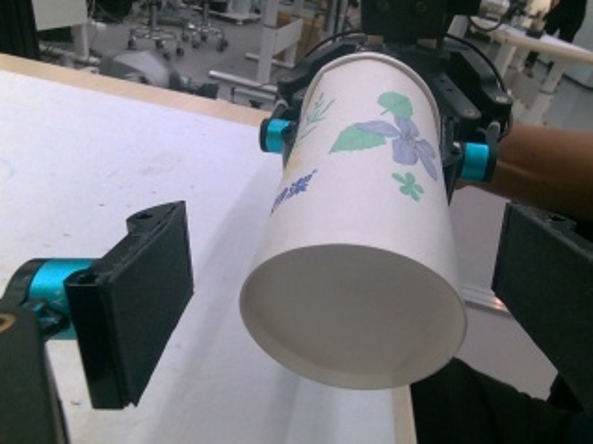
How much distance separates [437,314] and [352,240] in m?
0.02

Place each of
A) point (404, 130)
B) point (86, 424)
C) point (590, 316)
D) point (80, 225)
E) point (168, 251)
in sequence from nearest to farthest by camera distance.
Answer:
point (590, 316), point (168, 251), point (404, 130), point (86, 424), point (80, 225)

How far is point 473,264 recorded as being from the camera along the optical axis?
1.37 metres

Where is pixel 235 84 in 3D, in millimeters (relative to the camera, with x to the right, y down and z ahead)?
(-400, -900, 2644)

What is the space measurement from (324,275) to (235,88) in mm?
2599

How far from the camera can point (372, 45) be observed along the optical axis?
8.35 inches

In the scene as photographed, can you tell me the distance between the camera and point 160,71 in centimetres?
189.4

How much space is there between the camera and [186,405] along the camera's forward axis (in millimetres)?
197

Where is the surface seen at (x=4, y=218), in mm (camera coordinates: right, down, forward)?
(-202, -3, 283)

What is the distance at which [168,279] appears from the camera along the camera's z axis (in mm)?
91

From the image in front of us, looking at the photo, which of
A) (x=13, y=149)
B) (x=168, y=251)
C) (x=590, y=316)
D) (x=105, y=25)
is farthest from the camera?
(x=105, y=25)

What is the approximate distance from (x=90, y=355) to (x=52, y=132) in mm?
398

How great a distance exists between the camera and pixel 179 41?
3.31 meters

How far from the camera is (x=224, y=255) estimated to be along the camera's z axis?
0.29 m

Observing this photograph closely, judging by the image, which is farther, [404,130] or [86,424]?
[86,424]

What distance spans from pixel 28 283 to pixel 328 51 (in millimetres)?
192

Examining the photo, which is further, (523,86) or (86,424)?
(523,86)

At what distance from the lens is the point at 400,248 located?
72mm

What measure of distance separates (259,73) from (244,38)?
161.3 cm

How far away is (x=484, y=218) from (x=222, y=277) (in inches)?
64.61

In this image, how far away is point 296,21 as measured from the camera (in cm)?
295.0

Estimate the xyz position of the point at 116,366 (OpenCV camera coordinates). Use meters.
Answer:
(-0.032, 0.026, 0.073)

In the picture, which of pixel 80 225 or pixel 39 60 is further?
pixel 39 60
